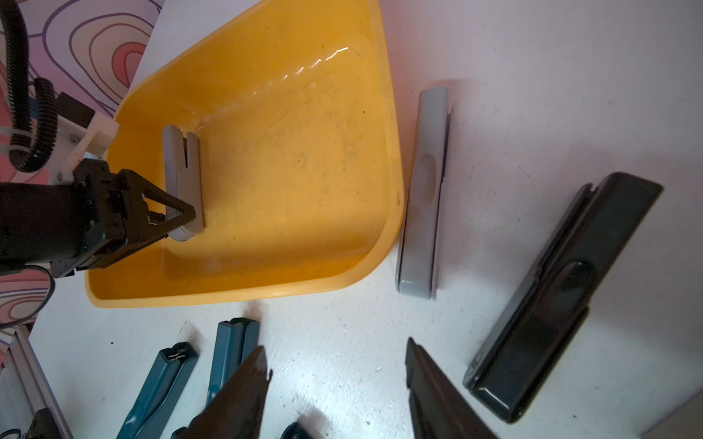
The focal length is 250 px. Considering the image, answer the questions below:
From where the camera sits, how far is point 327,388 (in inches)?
8.15

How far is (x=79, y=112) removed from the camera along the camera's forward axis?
0.766 ft

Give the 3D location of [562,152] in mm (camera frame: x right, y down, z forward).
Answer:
(153, -44, 171)

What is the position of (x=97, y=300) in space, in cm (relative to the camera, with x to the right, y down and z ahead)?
(-24.7, 7.6, 24.7)

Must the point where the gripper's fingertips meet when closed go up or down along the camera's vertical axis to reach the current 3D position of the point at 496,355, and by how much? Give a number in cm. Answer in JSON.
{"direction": "down", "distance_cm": 2.1}

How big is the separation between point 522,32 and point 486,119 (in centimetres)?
7.2

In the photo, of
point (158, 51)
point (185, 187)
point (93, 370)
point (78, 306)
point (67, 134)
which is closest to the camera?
point (67, 134)

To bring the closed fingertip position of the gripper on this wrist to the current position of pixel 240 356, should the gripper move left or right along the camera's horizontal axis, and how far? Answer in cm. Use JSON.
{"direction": "left", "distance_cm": 9.6}

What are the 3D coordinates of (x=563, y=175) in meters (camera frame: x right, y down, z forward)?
(0.151, -0.028, 0.168)

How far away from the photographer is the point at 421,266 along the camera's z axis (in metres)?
0.167

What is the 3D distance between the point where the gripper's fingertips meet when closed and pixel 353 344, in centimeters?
11.9

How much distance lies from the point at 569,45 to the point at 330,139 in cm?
20.0

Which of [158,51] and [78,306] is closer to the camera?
[78,306]

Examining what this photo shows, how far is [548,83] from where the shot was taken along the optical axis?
18.2 cm

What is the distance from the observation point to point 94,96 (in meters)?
0.478

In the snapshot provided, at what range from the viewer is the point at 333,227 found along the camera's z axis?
0.232 m

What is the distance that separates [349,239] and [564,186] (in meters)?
0.159

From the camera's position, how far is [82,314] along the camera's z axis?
0.387 metres

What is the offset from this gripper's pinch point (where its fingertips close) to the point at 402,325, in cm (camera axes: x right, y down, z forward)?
(4.6, 2.7, 9.6)

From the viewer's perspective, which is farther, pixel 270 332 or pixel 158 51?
pixel 158 51

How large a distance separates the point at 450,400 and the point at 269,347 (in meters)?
0.212

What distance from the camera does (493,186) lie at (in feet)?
0.604

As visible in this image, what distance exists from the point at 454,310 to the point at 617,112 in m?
0.164

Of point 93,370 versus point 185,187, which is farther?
point 93,370

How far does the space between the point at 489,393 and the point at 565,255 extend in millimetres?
83

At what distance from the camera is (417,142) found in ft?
0.592

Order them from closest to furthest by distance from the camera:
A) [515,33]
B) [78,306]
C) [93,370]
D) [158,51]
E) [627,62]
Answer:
[627,62], [515,33], [93,370], [78,306], [158,51]
